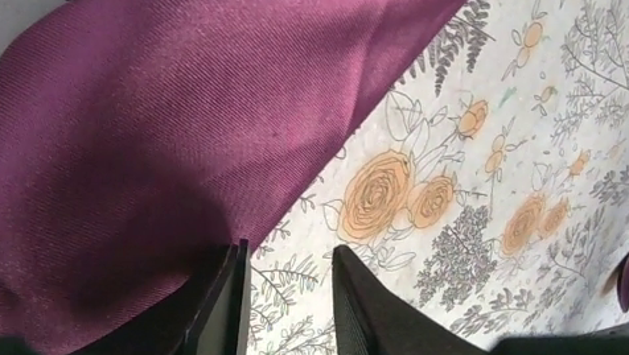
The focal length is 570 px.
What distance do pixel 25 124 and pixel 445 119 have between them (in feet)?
0.543

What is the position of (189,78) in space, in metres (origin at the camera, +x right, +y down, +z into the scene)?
(-0.027, -0.021, 0.120)

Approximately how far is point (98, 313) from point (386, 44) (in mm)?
102

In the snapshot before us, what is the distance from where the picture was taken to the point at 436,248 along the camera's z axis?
0.903ft

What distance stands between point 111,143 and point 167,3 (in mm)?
30

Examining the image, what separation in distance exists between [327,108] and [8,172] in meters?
0.079

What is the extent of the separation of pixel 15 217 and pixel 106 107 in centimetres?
2.7

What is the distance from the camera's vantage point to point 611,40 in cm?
29.6

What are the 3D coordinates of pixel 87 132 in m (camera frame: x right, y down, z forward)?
(-0.045, -0.009, 0.111)

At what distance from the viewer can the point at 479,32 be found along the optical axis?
0.713ft

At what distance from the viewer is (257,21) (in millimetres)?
126

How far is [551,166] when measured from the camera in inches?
12.62

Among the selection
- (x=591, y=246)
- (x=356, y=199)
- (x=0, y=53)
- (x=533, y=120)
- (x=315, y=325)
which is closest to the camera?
(x=0, y=53)

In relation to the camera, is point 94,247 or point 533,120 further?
point 533,120

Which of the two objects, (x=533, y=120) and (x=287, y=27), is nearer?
(x=287, y=27)

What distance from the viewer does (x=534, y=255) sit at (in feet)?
1.205

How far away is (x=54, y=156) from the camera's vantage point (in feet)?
0.355

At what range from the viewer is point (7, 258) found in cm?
10.9

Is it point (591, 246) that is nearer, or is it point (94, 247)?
point (94, 247)

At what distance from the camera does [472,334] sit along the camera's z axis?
0.360 meters

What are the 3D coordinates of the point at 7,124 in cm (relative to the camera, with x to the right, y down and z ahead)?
(-5.7, -1.0, 10.2)

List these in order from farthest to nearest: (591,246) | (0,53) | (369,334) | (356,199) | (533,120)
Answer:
(591,246) → (533,120) → (356,199) → (0,53) → (369,334)
